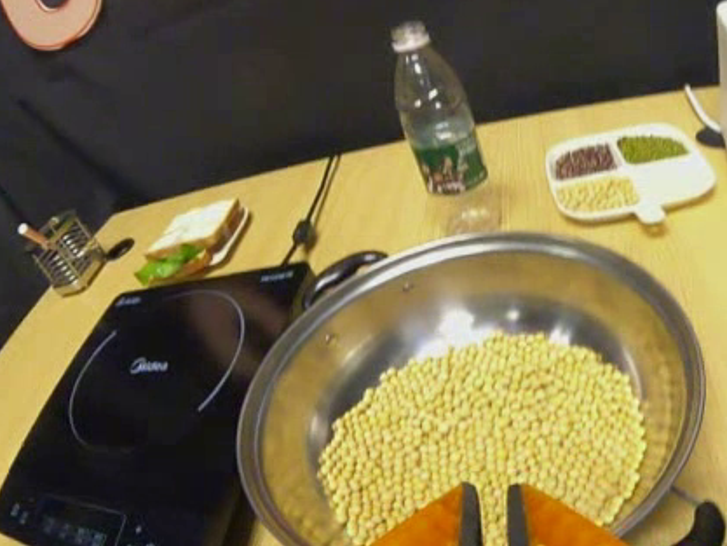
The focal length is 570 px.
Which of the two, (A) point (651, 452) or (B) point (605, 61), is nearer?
(A) point (651, 452)

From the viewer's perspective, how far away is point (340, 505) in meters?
0.271

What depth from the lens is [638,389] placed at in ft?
0.847

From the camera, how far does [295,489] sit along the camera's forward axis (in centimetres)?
27.0

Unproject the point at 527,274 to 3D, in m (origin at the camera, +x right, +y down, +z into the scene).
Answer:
(0.098, 0.002, 0.324)

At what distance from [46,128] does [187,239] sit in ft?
1.768

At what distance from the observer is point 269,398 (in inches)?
11.71

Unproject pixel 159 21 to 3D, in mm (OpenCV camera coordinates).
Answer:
(-314, -395, 692)

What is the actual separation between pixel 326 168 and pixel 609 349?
0.490 meters

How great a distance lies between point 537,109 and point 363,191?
0.286m

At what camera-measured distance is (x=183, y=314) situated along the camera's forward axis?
1.411 feet

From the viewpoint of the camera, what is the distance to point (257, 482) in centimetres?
25.4

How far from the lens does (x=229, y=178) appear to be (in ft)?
2.868

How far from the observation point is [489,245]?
32.7 centimetres

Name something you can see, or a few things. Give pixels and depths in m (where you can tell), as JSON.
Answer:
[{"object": "black induction cooktop", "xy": [135, 419], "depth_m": 0.347}, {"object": "wide steel pot", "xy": [588, 306], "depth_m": 0.302}, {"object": "water bottle", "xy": [438, 114]}, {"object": "sandwich", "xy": [194, 236], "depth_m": 0.556}, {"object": "small metal rack", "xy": [65, 253], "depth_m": 0.613}]

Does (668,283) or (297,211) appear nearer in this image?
(668,283)

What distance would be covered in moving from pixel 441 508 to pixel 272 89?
0.735 metres
